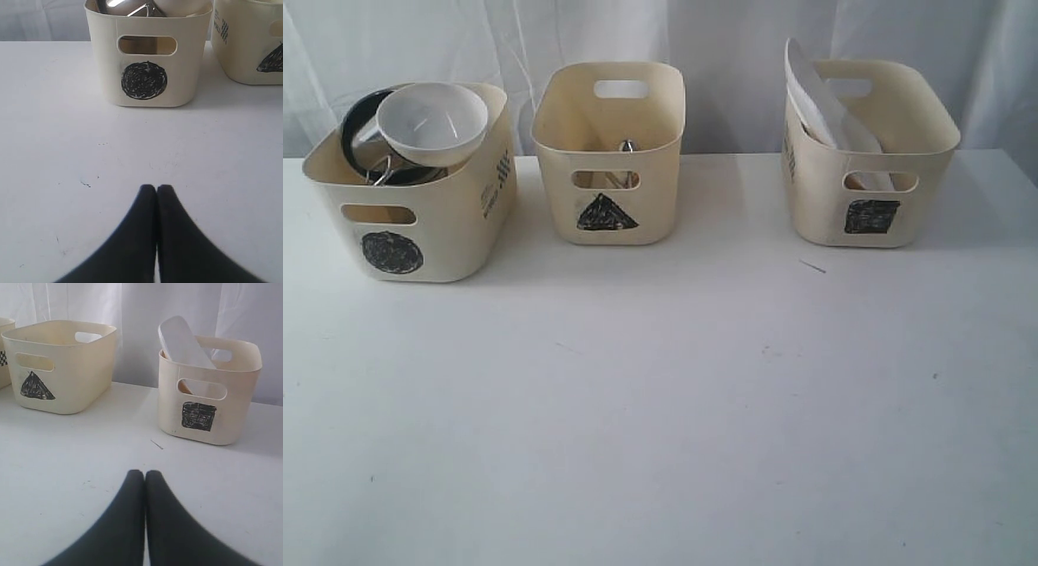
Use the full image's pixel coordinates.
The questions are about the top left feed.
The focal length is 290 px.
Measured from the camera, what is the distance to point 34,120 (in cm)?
43.2

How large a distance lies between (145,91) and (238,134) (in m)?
0.148

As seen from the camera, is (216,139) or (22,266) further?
(216,139)

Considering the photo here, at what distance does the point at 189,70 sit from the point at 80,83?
0.697ft

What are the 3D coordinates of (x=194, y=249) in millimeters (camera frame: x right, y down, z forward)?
(13, 27, 73)

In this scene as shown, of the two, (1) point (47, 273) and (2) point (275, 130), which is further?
(2) point (275, 130)

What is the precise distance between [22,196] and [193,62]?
0.275 metres

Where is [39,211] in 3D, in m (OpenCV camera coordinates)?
(-0.103, 0.070, 0.304)

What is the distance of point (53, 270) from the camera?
0.255m

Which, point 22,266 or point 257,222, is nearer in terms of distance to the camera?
point 22,266

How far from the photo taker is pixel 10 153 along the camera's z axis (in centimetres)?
37.4

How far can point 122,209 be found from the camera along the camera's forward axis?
11.94 inches

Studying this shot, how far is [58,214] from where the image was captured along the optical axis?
300 mm

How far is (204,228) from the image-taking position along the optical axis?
11.26 inches

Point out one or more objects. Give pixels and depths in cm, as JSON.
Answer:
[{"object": "circle bin", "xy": [189, 88], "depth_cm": 43.7}, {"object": "bare counter", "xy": [35, 148], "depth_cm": 38.2}]

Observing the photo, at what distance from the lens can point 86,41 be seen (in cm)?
74.8

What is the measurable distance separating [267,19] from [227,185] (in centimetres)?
25.3

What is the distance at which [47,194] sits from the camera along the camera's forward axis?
32.0 cm
